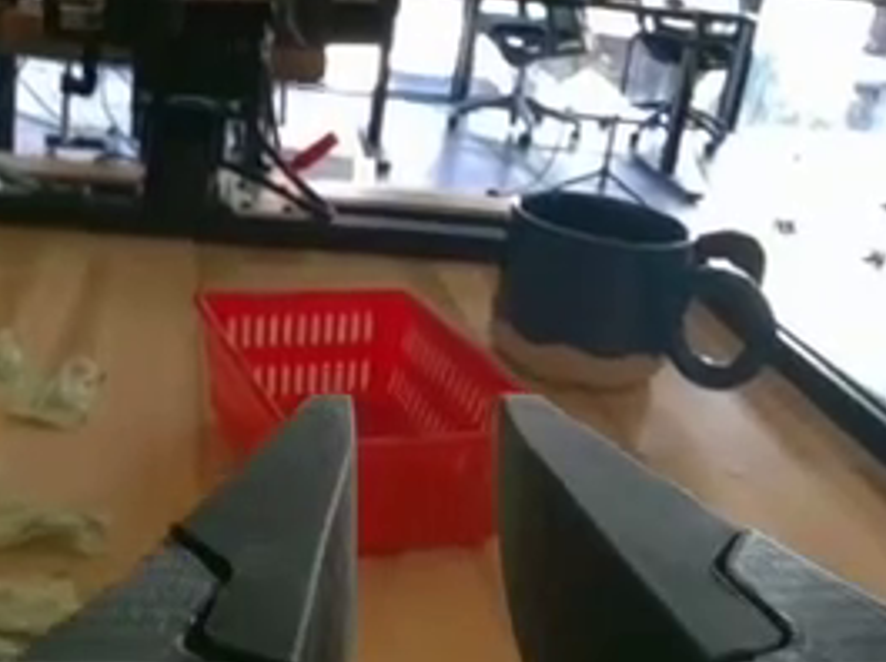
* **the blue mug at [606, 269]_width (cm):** 14.4
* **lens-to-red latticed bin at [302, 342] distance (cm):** 52.6
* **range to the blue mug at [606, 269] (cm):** 57.2
